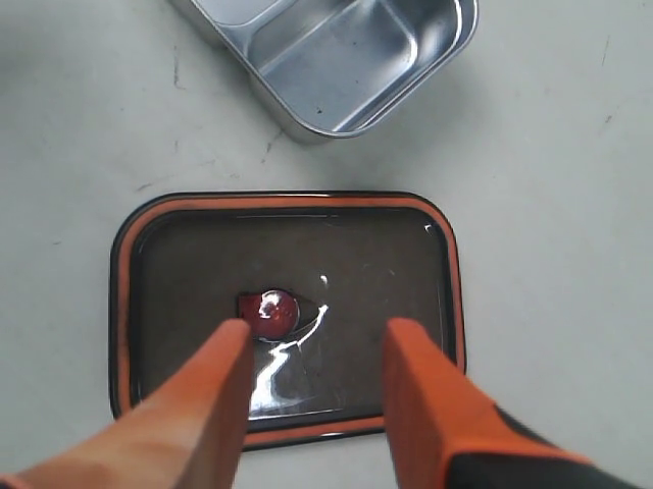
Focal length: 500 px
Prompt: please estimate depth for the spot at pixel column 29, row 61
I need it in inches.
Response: 11.7

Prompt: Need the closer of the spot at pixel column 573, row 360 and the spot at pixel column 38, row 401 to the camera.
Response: spot at pixel column 38, row 401

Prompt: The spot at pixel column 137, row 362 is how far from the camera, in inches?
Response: 11.2

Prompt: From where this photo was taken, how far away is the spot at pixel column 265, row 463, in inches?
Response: 12.0

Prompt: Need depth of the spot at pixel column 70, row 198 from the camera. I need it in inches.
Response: 11.6

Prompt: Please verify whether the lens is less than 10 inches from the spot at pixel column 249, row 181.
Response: no

